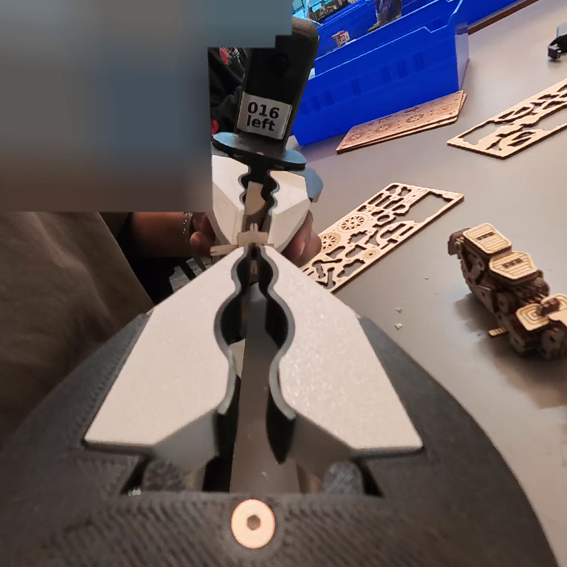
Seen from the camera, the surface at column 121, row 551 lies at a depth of 4.6 cm.
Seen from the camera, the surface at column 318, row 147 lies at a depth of 62.4 cm.
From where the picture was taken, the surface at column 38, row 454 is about 5.9 cm away.
